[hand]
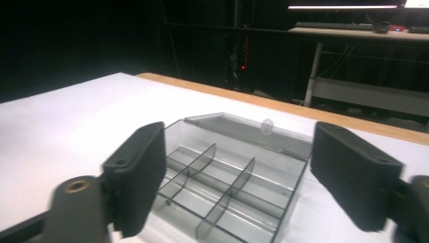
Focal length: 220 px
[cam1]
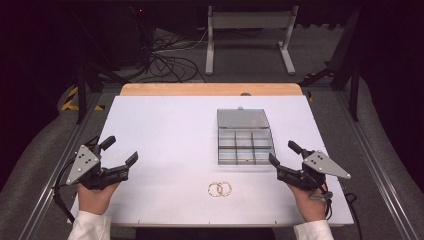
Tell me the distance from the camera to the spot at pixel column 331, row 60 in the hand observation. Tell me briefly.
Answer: I'd estimate 69.4 in.
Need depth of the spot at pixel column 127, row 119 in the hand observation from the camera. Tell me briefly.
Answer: 16.4 in or so.
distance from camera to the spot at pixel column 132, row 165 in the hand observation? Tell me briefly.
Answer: Estimated at 2.5 in.
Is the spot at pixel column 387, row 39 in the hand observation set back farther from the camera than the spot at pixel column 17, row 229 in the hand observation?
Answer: Yes.
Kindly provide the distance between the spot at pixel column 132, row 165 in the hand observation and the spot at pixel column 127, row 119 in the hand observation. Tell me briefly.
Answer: Around 14.9 in, point to point.
